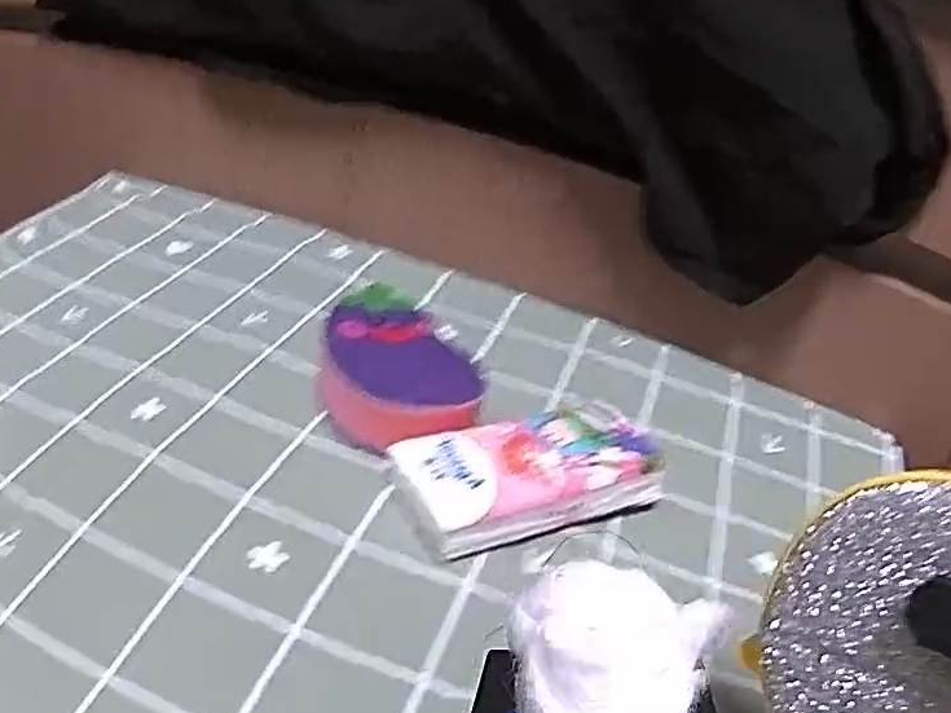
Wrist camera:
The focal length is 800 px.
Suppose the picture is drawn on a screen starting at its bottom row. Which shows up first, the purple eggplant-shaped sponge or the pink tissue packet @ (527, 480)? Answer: the pink tissue packet
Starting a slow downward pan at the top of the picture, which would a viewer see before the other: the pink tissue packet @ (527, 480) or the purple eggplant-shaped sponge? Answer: the purple eggplant-shaped sponge
